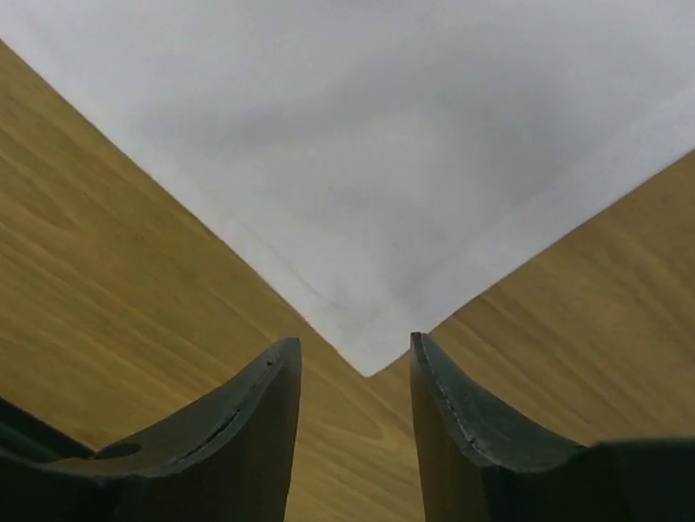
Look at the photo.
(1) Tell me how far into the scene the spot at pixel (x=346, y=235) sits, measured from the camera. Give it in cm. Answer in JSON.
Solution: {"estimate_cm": 18.6}
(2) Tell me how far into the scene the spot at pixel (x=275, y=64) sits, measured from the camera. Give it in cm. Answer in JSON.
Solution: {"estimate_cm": 16.0}
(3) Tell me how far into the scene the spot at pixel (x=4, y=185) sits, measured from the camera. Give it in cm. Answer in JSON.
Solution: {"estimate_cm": 19.6}
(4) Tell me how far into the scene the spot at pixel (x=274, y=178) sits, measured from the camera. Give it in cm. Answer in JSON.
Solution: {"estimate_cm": 17.9}
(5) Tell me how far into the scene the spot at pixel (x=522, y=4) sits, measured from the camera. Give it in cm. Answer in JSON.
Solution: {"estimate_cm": 14.3}
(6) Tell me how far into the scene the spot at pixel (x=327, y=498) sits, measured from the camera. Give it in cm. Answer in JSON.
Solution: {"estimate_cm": 26.5}
